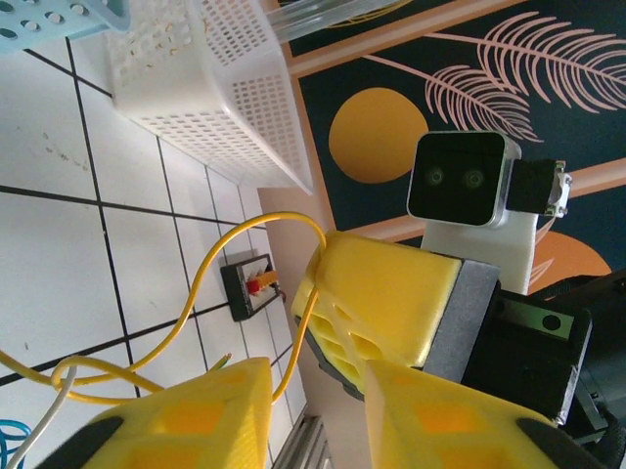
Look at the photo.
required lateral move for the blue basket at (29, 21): left
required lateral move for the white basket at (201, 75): left
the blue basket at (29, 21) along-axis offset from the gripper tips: 16.4 centimetres
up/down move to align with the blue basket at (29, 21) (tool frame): 8.4 centimetres up
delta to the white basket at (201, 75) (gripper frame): 8.1 centimetres left; 5.3 centimetres up; 22.6 centimetres forward
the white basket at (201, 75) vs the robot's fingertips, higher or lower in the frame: higher
